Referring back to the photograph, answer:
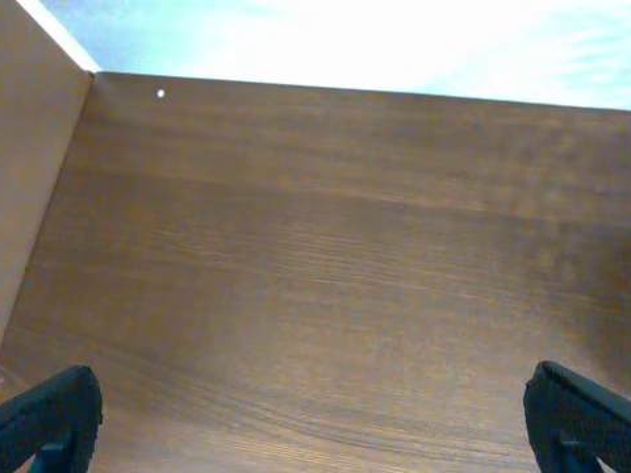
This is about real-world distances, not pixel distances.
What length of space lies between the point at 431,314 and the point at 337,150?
0.23 m

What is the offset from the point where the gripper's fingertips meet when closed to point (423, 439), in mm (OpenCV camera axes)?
(109, 170, 330)

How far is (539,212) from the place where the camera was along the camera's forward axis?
1.575ft

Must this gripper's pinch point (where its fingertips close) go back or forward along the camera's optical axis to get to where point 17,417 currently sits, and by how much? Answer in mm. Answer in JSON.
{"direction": "back", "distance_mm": 26}

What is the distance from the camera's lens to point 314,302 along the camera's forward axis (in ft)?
1.57

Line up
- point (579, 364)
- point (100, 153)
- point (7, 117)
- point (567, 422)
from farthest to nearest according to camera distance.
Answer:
1. point (100, 153)
2. point (7, 117)
3. point (579, 364)
4. point (567, 422)

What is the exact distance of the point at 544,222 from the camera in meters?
0.48

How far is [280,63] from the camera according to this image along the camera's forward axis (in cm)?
53.1

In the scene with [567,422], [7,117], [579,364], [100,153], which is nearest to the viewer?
[567,422]

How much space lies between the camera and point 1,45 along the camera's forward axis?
1.545 feet

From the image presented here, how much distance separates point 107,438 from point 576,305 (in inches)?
20.61

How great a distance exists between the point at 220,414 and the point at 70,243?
28.5cm

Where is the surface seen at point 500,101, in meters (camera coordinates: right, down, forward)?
(0.230, -0.167, 0.526)

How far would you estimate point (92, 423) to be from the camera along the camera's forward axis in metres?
0.09

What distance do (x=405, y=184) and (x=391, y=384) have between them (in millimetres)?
227

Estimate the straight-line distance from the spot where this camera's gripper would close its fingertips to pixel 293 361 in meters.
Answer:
0.38

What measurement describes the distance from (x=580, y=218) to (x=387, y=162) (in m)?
0.23

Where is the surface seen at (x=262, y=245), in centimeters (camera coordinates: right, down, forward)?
(-6.2, 1.0, 50.6)

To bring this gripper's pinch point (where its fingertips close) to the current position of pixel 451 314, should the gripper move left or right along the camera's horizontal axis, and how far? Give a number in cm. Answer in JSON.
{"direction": "right", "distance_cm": 14.7}

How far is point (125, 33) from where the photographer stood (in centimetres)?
52.3

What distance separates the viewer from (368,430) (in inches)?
17.09

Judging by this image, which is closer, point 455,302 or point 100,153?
point 455,302

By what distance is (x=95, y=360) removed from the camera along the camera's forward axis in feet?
1.60

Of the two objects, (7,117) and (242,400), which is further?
(7,117)

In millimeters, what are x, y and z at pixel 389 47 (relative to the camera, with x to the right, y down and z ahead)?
(83, -209, 471)

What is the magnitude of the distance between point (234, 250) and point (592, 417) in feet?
1.50

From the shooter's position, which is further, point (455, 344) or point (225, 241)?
point (225, 241)
